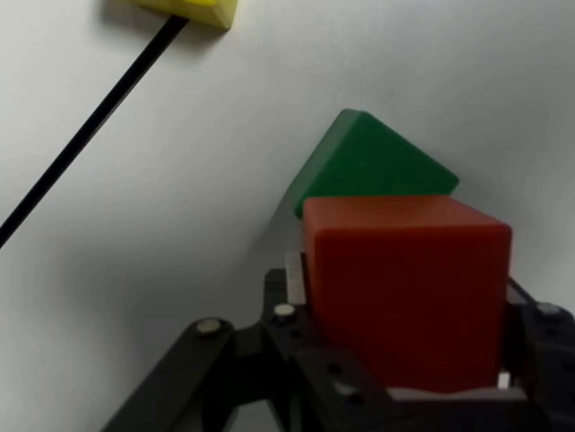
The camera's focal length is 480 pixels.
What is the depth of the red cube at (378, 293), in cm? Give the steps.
Real size ~ 5.3 cm
Endpoints: (308, 293), (505, 293)
Size in the image = 505 - 308 = 197 px
Depth = focal length * real size / size in the image = 480 * 5.3 / 197 = 12.9 cm
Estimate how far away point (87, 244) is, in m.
0.248
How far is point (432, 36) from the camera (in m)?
0.226
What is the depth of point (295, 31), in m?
0.224
